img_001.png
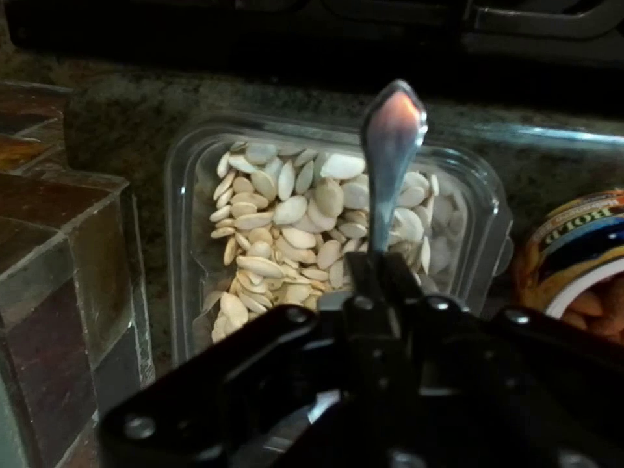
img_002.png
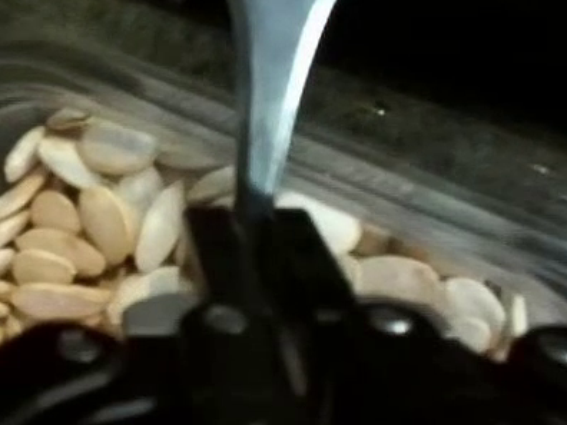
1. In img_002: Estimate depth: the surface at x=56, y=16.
Approximately 237 millimetres
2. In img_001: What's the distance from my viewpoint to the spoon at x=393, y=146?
Approximately 157 millimetres
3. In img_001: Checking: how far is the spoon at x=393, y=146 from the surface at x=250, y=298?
Approximately 127 millimetres
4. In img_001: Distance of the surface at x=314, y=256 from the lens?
Approximately 243 millimetres
